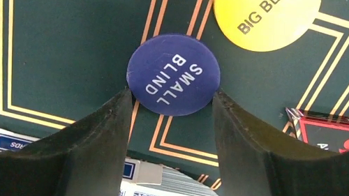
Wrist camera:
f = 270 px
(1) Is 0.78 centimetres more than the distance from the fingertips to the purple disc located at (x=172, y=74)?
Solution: No.
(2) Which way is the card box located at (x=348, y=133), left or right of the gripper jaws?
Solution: right
